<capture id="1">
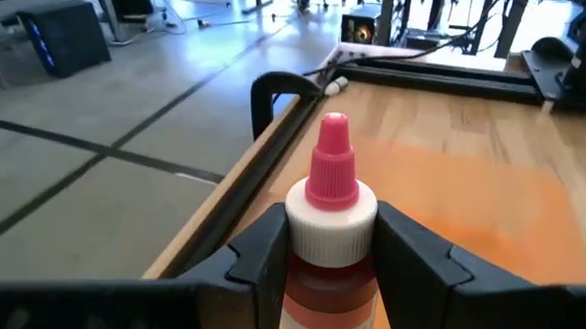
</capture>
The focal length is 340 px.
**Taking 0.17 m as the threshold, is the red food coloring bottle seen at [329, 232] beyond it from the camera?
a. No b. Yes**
a. No

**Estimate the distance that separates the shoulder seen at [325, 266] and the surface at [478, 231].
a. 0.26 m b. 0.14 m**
a. 0.26 m

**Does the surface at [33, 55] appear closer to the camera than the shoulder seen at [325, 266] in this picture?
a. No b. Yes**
a. No

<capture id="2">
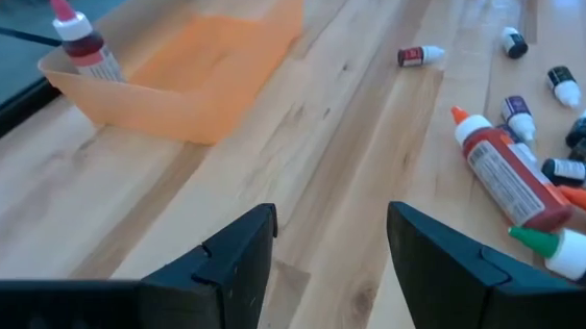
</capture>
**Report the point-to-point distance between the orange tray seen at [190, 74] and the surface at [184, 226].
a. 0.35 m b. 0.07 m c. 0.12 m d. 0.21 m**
d. 0.21 m

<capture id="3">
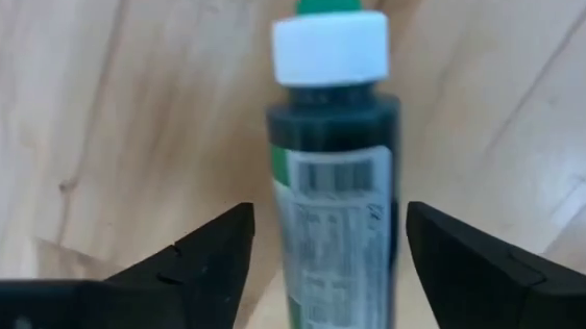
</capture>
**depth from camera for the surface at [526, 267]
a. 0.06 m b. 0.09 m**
a. 0.06 m

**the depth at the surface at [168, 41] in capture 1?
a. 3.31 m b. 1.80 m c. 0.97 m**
a. 3.31 m

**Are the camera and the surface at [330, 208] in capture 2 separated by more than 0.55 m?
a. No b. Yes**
a. No

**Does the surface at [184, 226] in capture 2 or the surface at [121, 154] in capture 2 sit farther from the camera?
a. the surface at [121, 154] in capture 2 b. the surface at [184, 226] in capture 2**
a. the surface at [121, 154] in capture 2

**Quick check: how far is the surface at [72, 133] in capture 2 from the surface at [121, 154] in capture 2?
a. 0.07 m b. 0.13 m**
a. 0.07 m

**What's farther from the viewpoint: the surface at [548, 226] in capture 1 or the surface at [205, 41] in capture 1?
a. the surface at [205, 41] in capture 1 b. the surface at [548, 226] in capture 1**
a. the surface at [205, 41] in capture 1

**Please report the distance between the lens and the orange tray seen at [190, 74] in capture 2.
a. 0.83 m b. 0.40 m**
b. 0.40 m

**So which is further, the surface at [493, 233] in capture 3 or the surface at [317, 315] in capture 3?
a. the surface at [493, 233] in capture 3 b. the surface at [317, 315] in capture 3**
a. the surface at [493, 233] in capture 3

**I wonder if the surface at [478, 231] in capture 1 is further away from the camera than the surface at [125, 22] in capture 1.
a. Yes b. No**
b. No

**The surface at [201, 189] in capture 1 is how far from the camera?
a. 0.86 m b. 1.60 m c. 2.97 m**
b. 1.60 m

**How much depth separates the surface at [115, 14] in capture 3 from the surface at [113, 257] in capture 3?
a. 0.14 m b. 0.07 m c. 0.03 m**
c. 0.03 m

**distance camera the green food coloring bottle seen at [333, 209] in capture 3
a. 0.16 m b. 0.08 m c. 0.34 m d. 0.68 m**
b. 0.08 m

